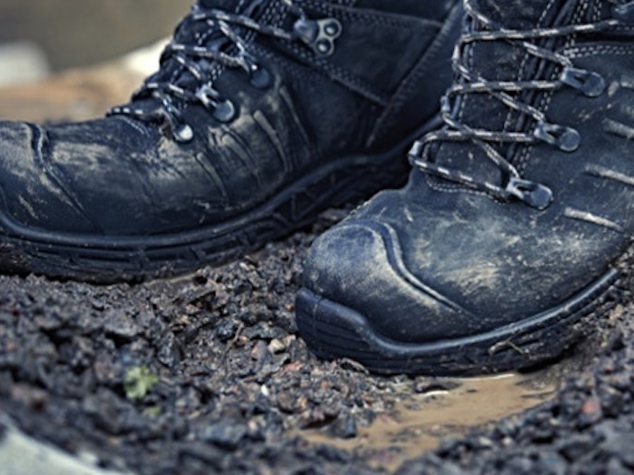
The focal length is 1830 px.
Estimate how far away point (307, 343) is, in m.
0.901
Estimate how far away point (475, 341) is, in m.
0.869
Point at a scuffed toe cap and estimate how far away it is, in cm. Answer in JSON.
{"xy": [382, 284], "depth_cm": 87.5}
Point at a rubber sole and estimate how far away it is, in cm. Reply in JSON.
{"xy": [156, 249], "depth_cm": 97.1}
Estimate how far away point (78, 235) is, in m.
0.954
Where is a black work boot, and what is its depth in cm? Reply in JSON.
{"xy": [242, 75], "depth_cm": 99.1}
